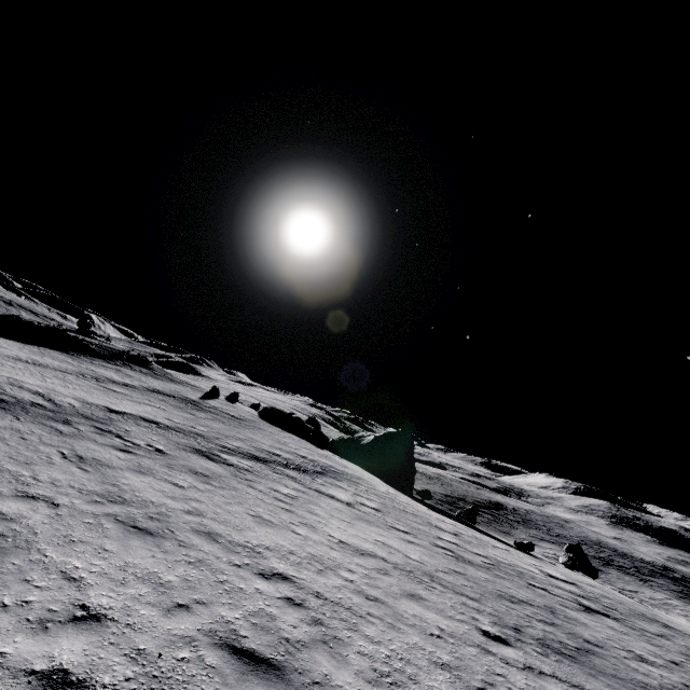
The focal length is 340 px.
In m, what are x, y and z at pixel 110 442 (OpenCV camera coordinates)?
(-9.02, 3.75, 13.27)

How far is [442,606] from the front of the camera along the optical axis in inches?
373

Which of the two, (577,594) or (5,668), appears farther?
(577,594)

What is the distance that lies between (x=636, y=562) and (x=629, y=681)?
71.7 m

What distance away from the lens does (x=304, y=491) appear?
54.1 ft

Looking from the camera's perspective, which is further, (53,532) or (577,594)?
(577,594)

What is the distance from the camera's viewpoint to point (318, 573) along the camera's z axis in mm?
8844

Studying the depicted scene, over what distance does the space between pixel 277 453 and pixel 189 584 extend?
57.5 ft

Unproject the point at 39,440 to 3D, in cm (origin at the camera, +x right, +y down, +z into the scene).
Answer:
(-966, 302, 1091)

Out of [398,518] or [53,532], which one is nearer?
[53,532]

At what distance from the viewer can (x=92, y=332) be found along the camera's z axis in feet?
167

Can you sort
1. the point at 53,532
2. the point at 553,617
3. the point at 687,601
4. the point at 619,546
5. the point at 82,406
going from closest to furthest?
the point at 53,532 < the point at 553,617 < the point at 82,406 < the point at 687,601 < the point at 619,546

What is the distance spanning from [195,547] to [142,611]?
2547 mm

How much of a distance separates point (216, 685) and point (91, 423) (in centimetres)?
1392

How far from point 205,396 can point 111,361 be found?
11.8m

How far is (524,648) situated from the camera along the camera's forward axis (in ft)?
28.7

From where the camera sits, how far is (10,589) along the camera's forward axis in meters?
4.97

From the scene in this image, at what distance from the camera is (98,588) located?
561 cm

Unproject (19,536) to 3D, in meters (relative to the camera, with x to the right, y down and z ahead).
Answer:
(-5.80, 3.41, 6.15)

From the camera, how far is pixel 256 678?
4969mm

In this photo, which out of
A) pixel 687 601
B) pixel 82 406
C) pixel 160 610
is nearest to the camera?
pixel 160 610

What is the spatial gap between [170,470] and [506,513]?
71.9 metres

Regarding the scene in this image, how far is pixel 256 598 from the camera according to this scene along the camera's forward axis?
6.83 metres
